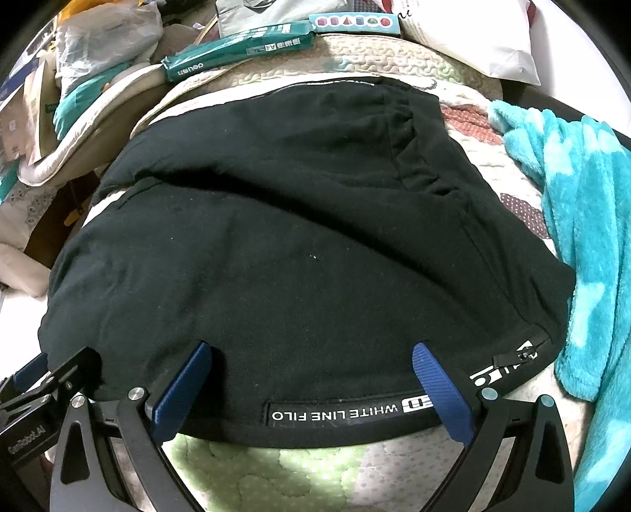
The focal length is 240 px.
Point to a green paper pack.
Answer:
[236, 51]

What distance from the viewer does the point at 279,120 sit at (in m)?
0.194

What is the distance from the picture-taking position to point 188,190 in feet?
0.550

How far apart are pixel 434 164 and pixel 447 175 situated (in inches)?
0.58

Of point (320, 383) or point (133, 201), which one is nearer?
point (320, 383)

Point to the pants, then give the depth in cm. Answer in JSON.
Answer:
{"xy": [296, 236], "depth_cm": 13.9}

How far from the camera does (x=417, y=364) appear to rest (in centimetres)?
9.5

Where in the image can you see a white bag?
(473, 35)

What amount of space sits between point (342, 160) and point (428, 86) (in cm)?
29.5

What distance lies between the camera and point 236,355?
0.105 meters

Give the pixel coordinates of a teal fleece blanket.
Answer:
(583,220)

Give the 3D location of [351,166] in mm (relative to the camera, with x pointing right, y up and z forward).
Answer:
(30, 79, 169)

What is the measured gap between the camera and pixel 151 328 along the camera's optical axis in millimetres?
111

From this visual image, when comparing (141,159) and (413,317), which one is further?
(141,159)

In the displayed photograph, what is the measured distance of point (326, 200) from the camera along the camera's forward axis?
0.439ft

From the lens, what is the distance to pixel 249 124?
0.188m

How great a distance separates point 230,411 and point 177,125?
299 millimetres

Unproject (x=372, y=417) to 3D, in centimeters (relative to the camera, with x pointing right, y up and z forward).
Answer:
(2.5, -6.2, 8.7)

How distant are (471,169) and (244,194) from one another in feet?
0.573

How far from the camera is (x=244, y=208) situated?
15.4 cm
